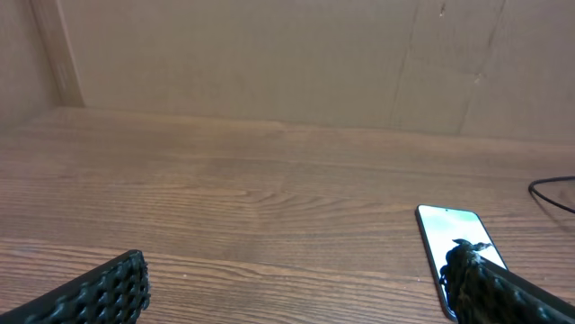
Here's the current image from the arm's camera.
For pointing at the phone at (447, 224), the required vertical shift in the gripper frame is down.
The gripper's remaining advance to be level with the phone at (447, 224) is 213 millimetres.
